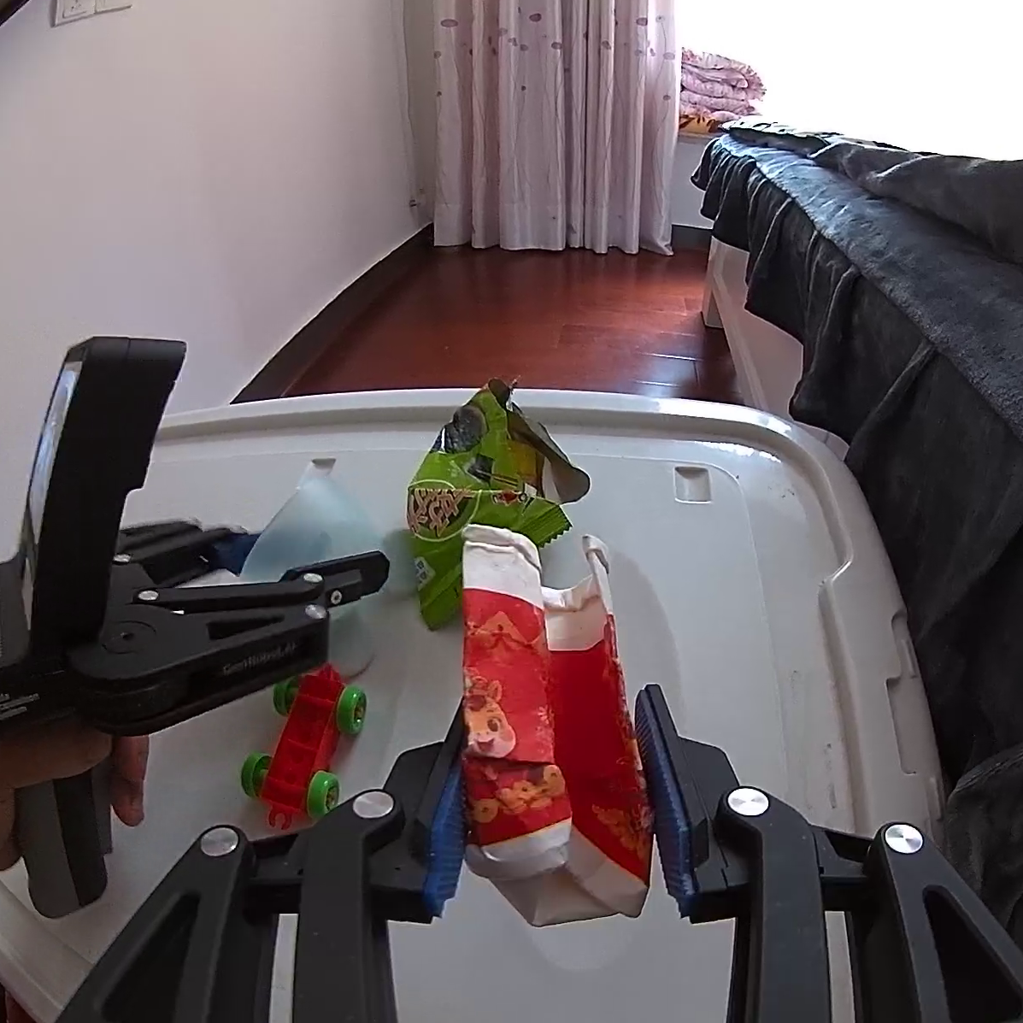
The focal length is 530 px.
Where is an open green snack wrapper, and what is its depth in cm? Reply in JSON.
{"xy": [473, 499], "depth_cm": 22.0}
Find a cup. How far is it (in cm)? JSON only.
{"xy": [320, 516], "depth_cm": 19.8}
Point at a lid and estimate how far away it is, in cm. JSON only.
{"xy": [773, 584], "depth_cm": 24.2}
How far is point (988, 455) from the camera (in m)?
0.168
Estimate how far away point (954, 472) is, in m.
0.196
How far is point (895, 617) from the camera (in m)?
0.222
